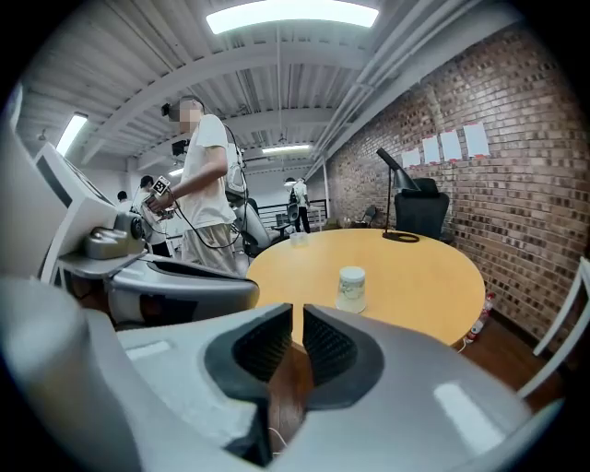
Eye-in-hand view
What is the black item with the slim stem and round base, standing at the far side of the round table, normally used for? Lighting a work area
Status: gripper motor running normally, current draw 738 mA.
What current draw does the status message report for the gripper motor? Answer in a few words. 738 mA
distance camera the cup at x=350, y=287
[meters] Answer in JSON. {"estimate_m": 0.27}
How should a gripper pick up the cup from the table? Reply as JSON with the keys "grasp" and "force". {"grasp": "around the sides", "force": "gentle"}
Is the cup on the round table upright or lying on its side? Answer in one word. Upright
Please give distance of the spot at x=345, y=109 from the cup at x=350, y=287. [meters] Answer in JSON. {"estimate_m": 3.00}
